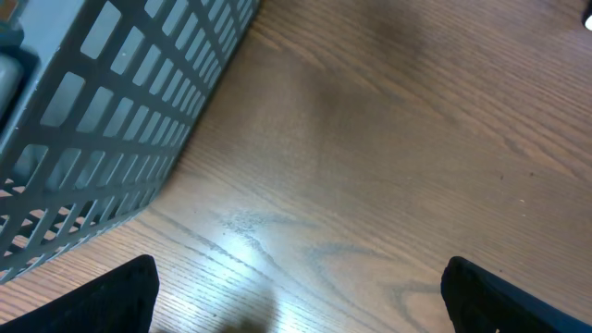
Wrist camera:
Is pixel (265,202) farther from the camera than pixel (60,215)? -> Yes.
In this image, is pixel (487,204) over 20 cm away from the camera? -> Yes.
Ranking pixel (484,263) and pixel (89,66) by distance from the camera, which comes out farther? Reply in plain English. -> My answer is pixel (484,263).
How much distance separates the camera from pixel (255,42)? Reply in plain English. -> Estimated at 38.0 cm.
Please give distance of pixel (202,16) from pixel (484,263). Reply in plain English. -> About 40.9 cm, straight-line.
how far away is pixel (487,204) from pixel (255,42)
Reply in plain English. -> About 35.7 cm.
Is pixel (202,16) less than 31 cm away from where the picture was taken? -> Yes.
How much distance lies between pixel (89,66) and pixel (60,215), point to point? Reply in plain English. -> 10.7 cm
